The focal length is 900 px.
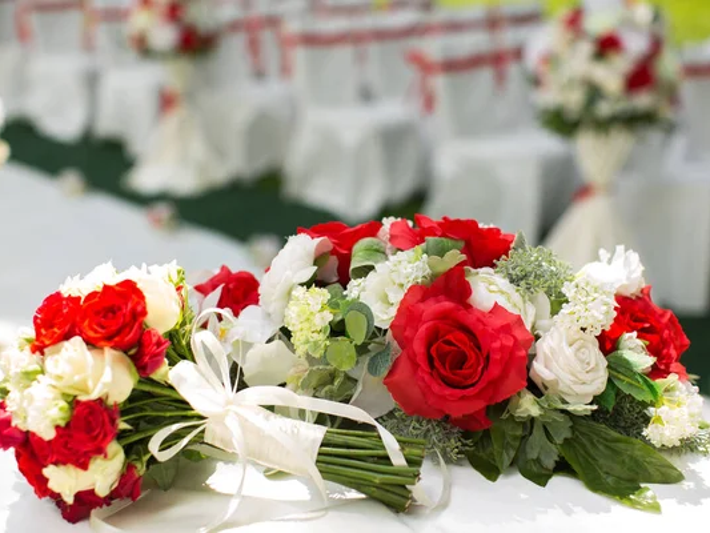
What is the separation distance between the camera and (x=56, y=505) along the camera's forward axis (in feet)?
3.71

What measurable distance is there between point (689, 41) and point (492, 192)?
4.67 metres

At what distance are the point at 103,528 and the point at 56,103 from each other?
284 inches

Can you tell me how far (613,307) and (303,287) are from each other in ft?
1.36

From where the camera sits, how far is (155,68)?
7001mm

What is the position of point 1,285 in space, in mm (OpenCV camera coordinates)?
(-1728, 95, 4423)

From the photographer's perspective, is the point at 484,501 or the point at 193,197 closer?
the point at 484,501

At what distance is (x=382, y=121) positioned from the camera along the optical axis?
17.9ft

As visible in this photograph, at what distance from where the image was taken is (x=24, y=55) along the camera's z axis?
851 cm

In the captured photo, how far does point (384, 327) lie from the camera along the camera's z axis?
118 centimetres

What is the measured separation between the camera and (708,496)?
1148 mm

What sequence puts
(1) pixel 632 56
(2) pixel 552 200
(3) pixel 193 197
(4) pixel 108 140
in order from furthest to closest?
(4) pixel 108 140 → (3) pixel 193 197 → (2) pixel 552 200 → (1) pixel 632 56

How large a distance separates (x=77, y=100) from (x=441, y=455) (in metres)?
7.05

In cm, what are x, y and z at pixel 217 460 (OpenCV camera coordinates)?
(-19, 26, 123)

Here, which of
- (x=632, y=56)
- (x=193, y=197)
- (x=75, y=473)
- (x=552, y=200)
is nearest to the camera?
(x=75, y=473)

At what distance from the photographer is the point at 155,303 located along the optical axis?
1117 millimetres

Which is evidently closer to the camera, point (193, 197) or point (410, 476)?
point (410, 476)

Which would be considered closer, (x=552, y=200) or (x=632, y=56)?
(x=632, y=56)

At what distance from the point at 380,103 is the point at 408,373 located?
4962 mm

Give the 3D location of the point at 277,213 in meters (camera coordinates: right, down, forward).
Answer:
(-0.48, -0.32, 5.57)

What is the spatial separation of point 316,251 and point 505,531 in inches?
17.9

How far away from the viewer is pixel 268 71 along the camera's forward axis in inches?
268

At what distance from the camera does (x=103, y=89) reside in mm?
7240
